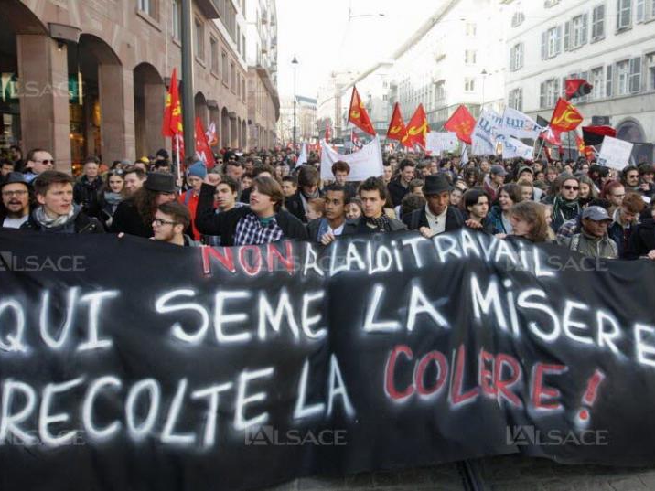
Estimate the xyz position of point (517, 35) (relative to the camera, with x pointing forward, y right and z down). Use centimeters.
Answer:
(4428, 1359, -1508)

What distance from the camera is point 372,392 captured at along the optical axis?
3450 millimetres

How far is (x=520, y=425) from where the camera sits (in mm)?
3571

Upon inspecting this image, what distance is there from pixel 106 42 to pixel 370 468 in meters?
12.0

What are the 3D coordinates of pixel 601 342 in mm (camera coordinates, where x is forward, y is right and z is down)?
(3720, 1644, 582)

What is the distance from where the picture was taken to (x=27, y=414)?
311 centimetres

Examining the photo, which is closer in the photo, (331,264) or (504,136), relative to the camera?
(331,264)

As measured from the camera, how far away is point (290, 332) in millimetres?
3430

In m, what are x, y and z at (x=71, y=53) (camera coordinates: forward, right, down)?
(15.21, -6.38, -4.79)

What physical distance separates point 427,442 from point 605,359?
1201 mm

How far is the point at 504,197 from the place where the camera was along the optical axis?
6209 millimetres

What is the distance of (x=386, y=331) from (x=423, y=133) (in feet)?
42.8

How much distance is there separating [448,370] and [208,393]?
136 centimetres

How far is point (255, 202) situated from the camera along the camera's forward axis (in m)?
4.65

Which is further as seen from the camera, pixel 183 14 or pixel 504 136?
pixel 504 136

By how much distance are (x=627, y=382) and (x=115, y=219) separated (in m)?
3.89

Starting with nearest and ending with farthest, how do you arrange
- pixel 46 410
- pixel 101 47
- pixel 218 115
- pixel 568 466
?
pixel 46 410
pixel 568 466
pixel 101 47
pixel 218 115

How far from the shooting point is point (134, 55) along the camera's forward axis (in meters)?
14.9

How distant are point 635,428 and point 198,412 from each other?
2.56m

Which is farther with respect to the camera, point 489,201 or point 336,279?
point 489,201

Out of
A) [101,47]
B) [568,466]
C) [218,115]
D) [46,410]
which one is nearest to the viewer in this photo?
[46,410]

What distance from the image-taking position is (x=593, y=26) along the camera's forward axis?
3355 cm

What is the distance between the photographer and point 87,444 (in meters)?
3.14
